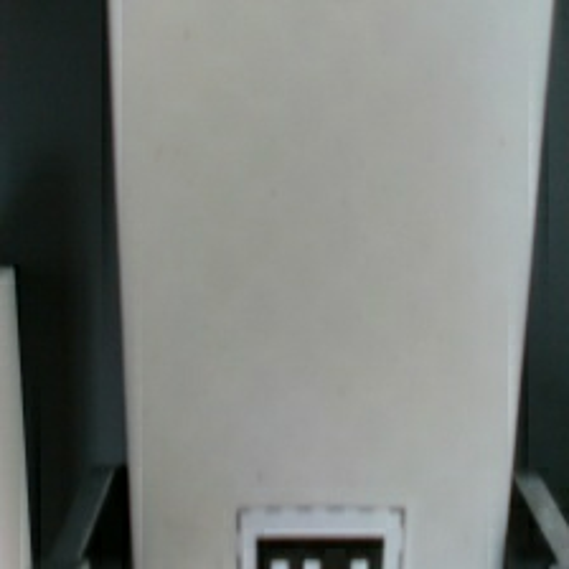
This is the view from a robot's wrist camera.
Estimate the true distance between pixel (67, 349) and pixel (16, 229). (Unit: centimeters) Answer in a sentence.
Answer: The vector from pixel (67, 349) to pixel (16, 229) has a length of 3.8 centimetres.
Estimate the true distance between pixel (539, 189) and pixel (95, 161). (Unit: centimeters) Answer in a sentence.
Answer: The vector from pixel (539, 189) to pixel (95, 161) has a length of 21.6 centimetres.
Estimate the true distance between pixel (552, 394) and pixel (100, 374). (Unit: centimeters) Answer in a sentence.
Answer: The vector from pixel (552, 394) to pixel (100, 374) has a length of 23.3 centimetres.
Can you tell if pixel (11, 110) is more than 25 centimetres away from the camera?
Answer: no
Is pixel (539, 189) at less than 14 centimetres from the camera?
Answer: no
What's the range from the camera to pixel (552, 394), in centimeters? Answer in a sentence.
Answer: Pixel (552, 394) is at a depth of 21.4 centimetres.
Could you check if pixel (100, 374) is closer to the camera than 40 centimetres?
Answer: yes
